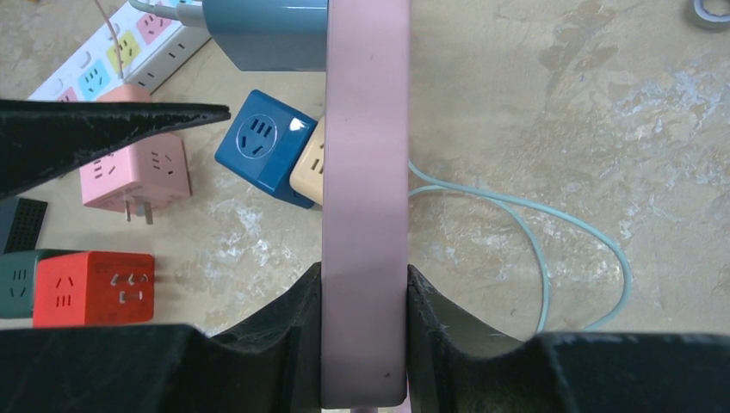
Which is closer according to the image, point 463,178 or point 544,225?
point 544,225

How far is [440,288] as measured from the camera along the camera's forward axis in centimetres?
26.2

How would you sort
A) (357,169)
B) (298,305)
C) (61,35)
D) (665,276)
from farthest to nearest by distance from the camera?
(61,35), (665,276), (357,169), (298,305)

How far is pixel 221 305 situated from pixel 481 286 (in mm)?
211

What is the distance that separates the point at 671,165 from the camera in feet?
0.758

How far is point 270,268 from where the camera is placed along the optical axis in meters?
0.304

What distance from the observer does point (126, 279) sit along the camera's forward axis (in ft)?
1.019

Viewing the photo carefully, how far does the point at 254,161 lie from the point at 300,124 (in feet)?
0.134

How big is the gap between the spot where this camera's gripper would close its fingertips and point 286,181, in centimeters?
12.5

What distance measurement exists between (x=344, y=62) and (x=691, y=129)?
0.236 m

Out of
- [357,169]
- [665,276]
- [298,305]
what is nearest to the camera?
[298,305]

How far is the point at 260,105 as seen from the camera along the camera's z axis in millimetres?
259

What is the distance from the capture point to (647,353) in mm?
32

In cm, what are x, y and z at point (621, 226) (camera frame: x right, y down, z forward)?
(15.8, 0.9, 23.4)

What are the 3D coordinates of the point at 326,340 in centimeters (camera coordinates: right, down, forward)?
(-1.4, 4.0, 11.5)

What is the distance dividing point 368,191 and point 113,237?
1.147 feet

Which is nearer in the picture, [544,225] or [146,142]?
[544,225]

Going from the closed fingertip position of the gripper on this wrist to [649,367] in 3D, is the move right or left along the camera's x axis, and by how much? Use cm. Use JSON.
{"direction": "right", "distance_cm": 2.5}

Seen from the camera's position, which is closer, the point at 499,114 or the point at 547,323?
the point at 547,323

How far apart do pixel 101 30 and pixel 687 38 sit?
1.637 feet

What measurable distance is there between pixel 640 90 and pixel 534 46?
76 mm

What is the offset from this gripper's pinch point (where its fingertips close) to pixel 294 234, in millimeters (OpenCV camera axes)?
(-60, -8, 154)

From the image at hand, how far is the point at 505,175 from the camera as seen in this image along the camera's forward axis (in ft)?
0.855

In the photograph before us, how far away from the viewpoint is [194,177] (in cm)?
34.3

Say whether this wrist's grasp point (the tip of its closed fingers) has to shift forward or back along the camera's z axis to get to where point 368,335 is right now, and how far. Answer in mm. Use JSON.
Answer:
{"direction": "back", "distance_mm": 33}

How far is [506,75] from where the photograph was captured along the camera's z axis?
27.2cm

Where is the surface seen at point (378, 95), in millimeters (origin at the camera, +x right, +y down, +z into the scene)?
(2, -38, 122)
